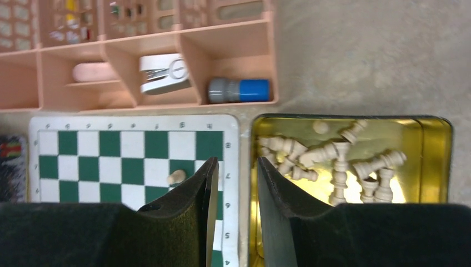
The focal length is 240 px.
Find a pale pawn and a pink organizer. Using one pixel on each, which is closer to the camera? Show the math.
Pale pawn: at (395, 158), depth: about 23.5 cm
Pink organizer: at (59, 33), depth: about 27.2 cm
Comparison: 23.5 < 27.2
Closer to the camera: pale pawn
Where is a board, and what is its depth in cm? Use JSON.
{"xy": [105, 158], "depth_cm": 33.7}
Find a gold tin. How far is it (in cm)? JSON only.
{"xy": [417, 136], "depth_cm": 24.2}
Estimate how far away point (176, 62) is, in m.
0.25
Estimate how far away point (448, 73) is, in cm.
23.9
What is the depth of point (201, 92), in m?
0.26
